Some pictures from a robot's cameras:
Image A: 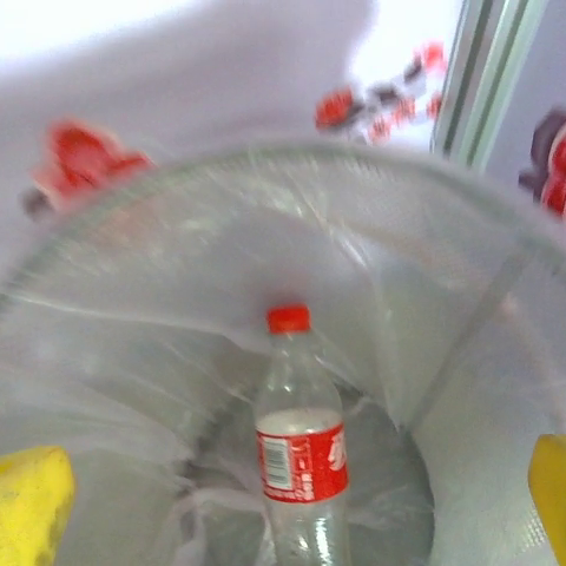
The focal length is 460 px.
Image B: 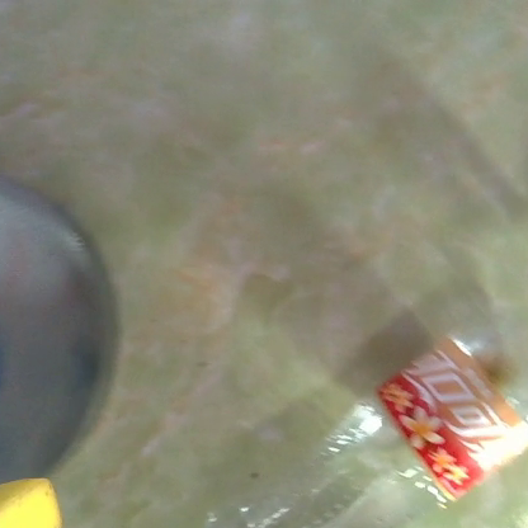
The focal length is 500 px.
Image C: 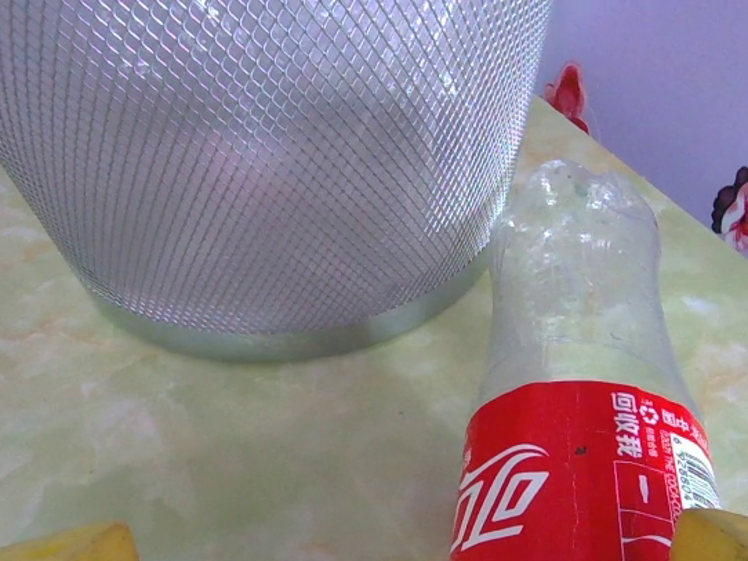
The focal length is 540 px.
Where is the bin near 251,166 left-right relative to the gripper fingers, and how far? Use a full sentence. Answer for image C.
I need to move sideways to line up with the bin near 251,166, and the move is 4.0 centimeters to the left.

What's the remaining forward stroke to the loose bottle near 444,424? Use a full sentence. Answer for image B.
Projected onto the approach axis, the distance from the fingertips to the loose bottle near 444,424 comes to 10.0 centimeters.

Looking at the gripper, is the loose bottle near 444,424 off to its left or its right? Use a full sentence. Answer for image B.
To center on the loose bottle near 444,424, the arm must translate right.

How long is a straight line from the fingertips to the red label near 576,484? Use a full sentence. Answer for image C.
The distance separating the red label near 576,484 from the fingertips is 4.0 centimeters.

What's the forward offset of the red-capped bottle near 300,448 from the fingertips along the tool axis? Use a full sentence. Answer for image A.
Along the gripper's pointing direction, the red-capped bottle near 300,448 lies ahead of the fingertips by 15.8 centimeters.

